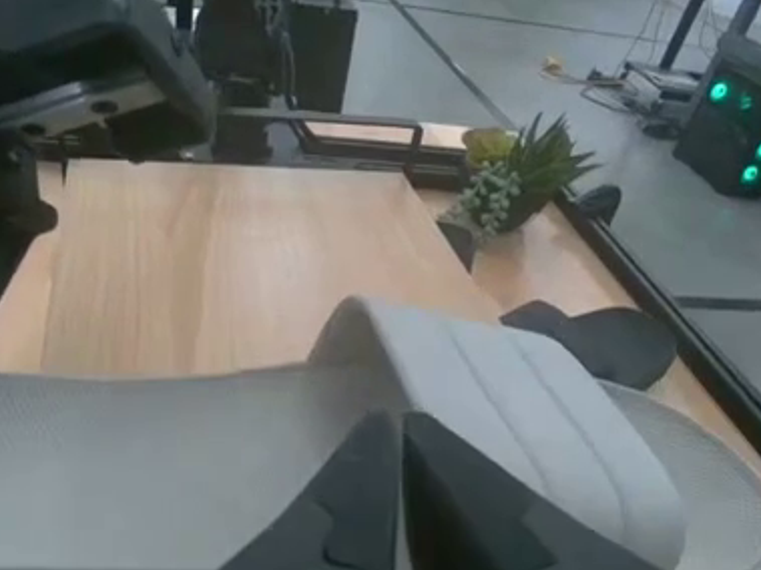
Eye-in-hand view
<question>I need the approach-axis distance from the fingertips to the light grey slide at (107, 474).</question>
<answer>43 mm</answer>
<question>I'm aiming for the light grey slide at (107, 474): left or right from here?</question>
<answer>left</answer>
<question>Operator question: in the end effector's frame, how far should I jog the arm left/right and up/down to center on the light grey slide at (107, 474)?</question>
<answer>left 67 mm, down 32 mm</answer>
